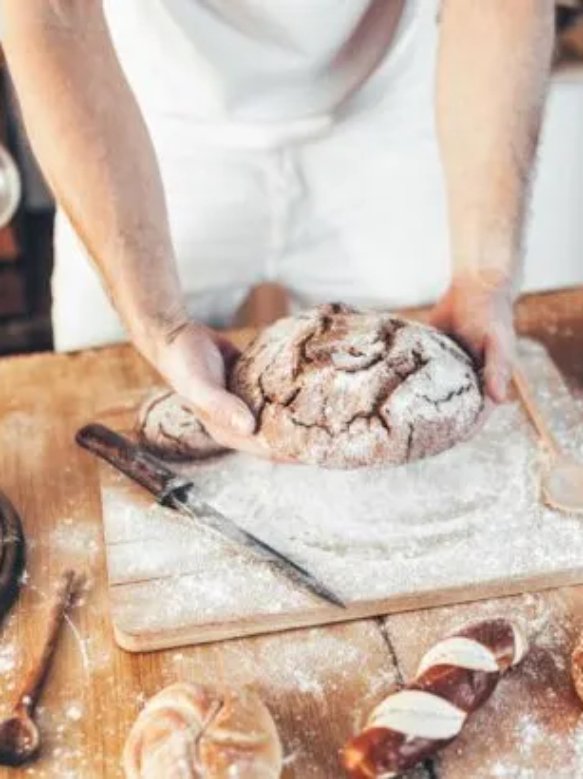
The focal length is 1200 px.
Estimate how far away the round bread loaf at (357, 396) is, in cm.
121.3
